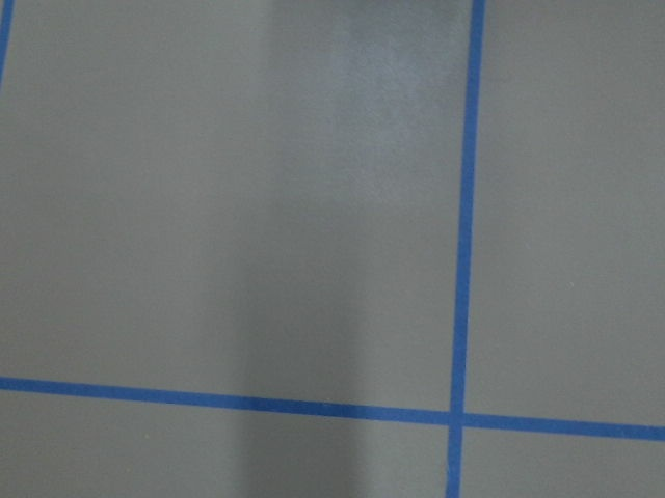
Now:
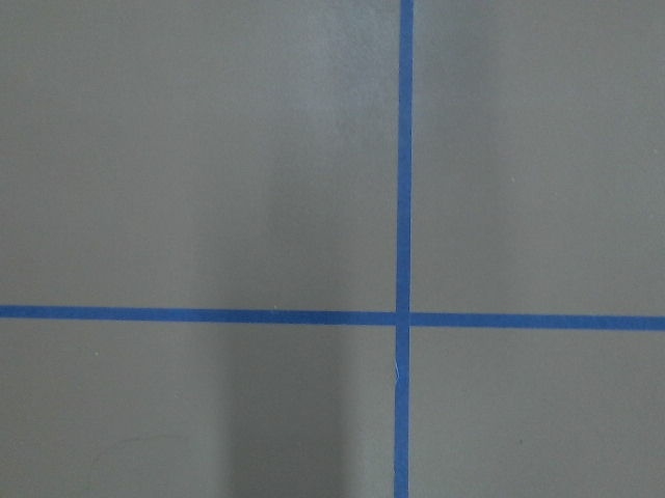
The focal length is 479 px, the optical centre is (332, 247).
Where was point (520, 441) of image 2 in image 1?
out of view
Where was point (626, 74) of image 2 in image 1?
out of view
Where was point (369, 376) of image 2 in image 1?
out of view
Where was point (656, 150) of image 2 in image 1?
out of view
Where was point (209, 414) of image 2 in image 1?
out of view
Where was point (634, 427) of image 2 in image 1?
out of view
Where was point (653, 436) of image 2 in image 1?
out of view
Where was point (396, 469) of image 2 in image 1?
out of view
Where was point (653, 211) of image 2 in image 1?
out of view
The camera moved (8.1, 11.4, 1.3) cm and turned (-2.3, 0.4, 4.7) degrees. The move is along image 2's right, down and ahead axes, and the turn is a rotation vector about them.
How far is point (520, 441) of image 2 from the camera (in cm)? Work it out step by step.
In image 1: out of view, so can't triangulate
Estimated depth ~ 32.4 cm
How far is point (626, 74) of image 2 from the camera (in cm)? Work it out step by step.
In image 1: out of view, so can't triangulate
Estimated depth ~ 33.5 cm
